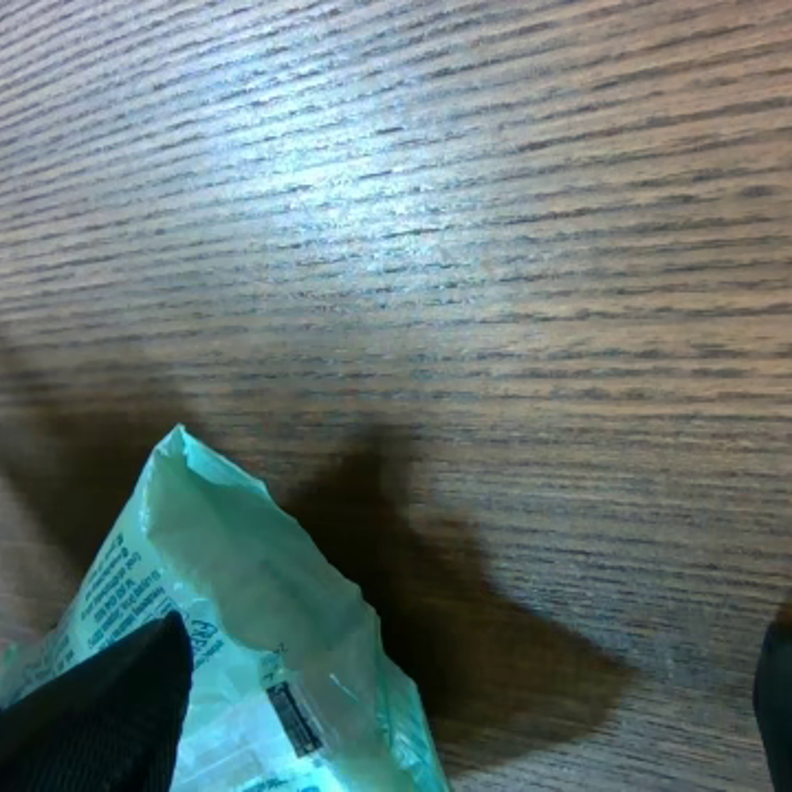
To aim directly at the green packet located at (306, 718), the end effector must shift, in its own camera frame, down.
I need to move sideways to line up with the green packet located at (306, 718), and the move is 23 mm left.
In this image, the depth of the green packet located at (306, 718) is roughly 101 mm.
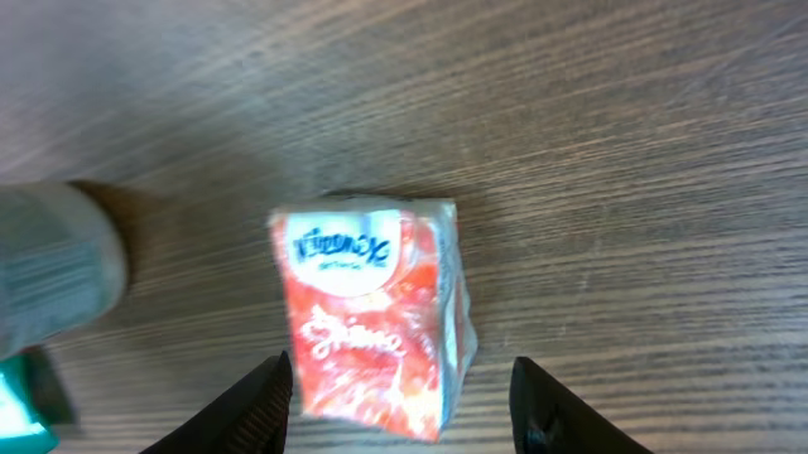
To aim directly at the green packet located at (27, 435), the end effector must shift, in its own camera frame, down.
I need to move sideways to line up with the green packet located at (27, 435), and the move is 205 mm left.
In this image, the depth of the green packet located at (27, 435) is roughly 223 mm.
